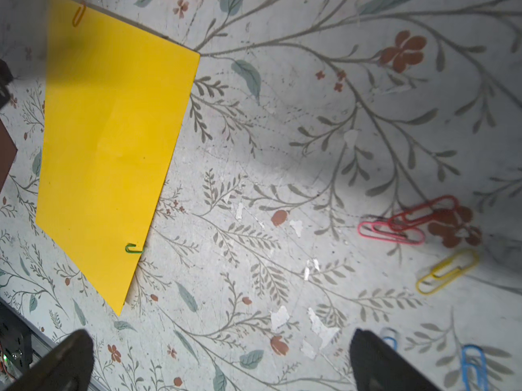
- how much to move the arm left or right and up or down so it lines up with the blue paperclip located at (480, 368)
Use millimeters. Use signs: + is right and up.
= 116, -34
- how far ahead along the gripper direction is the blue paperclip located at (480, 368)
Use millimeters.
= 15
- To point my fingers straight at the yellow document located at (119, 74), up or down in my image?
= up
- Forward distance along the approach axis, fingertips to the yellow document? Use millimeters.
= 150
